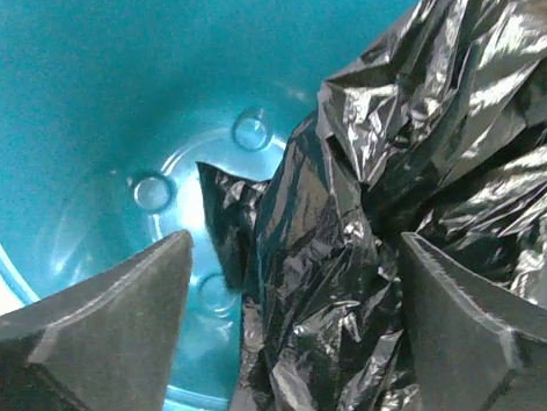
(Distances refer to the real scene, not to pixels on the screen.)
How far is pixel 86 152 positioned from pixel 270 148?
0.633ft

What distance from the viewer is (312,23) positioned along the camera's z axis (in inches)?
12.06

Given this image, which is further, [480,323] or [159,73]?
[159,73]

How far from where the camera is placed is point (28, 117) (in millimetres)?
208

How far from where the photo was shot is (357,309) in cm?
11.8

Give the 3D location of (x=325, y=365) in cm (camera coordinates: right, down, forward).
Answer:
(1.3, 4.1, 11.8)

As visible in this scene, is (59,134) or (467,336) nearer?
(467,336)

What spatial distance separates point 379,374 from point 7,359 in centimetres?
8.8

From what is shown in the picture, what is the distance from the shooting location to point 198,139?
1.455 feet

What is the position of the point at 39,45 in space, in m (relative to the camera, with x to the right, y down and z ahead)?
(-0.102, -0.070, 0.204)

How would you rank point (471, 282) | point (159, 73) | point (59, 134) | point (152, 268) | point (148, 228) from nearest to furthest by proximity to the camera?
point (471, 282), point (152, 268), point (59, 134), point (159, 73), point (148, 228)

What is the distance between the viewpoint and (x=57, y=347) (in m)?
0.076

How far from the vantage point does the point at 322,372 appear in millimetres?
118

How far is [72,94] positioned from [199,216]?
19.7cm

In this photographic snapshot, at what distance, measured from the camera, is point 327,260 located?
11.7 centimetres

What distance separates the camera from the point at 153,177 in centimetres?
43.0

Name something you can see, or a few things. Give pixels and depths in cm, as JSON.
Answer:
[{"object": "bag", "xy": [428, 168], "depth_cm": 13.1}]

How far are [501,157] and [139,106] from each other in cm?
27.2
